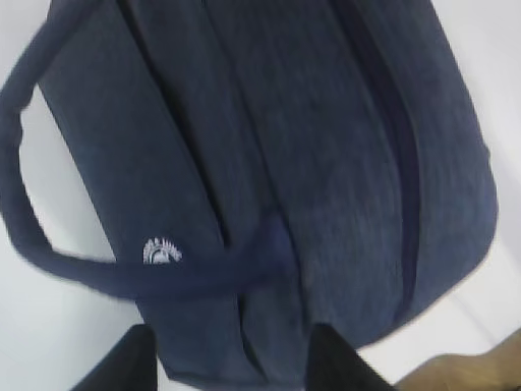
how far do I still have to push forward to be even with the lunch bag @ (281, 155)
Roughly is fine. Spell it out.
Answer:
seven centimetres
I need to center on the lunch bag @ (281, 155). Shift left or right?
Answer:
right
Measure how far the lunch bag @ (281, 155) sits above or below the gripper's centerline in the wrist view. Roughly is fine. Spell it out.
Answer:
up three centimetres
